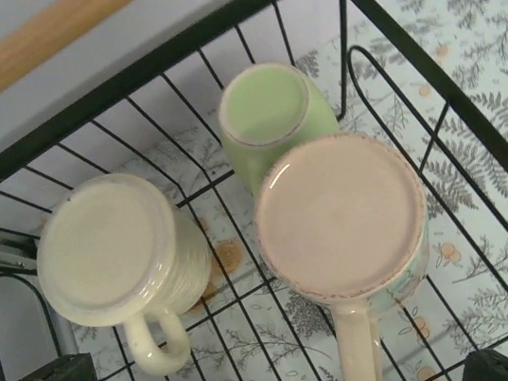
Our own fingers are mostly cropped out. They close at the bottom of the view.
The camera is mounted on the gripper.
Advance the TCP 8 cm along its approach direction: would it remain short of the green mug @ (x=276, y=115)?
yes
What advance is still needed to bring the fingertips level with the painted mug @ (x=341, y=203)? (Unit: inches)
4 in
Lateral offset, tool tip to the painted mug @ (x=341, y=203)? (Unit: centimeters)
right 3 cm
